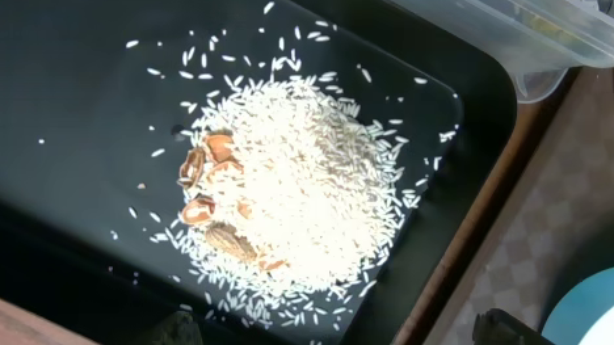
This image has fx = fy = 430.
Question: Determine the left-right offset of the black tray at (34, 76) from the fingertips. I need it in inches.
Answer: left: 5.8

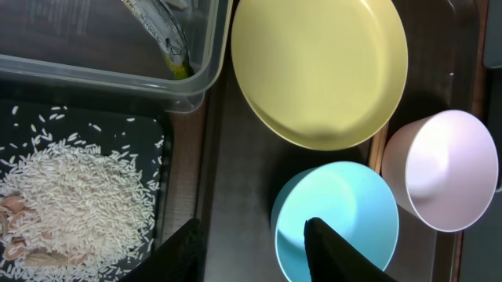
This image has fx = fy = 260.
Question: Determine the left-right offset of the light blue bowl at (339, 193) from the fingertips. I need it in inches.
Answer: right: 3.5

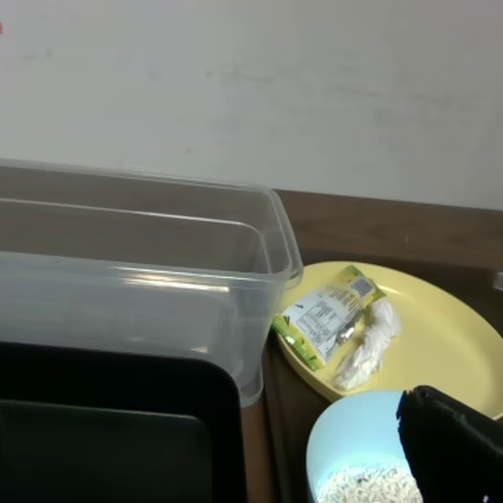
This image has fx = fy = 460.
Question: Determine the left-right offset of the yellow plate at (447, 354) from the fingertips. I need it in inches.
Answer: right: 7.9

